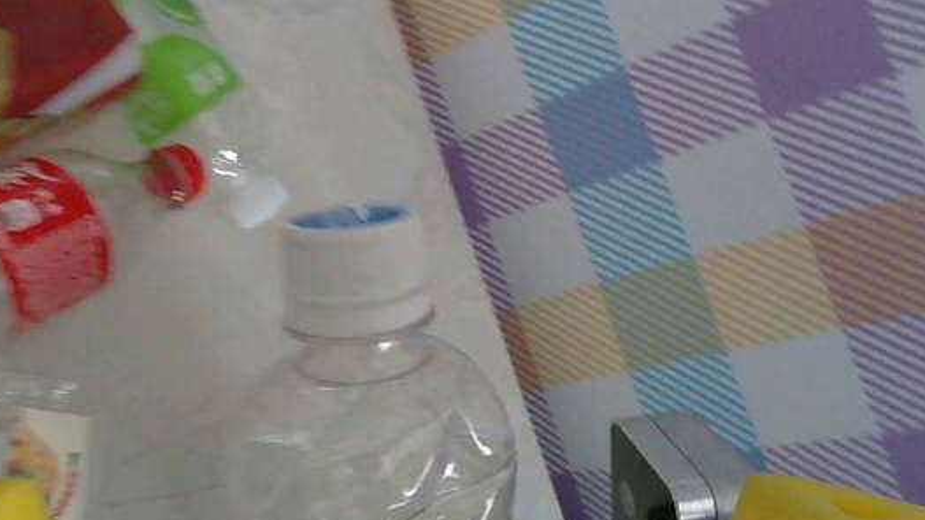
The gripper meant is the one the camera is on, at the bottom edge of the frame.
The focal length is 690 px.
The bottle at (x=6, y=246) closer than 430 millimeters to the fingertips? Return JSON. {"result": true}
